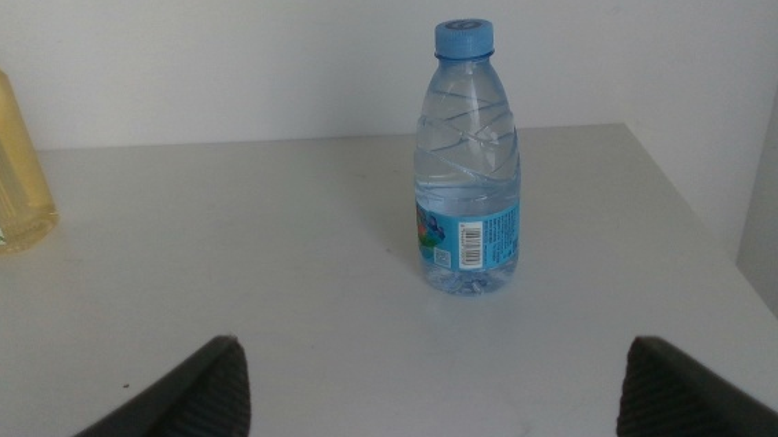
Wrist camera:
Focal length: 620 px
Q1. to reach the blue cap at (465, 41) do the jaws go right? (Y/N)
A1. Y

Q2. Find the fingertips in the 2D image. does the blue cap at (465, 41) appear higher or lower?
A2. In the 2D image, the blue cap at (465, 41) appears higher than the fingertips.

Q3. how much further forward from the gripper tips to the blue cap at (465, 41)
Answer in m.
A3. 0.232 m from the fingertips.

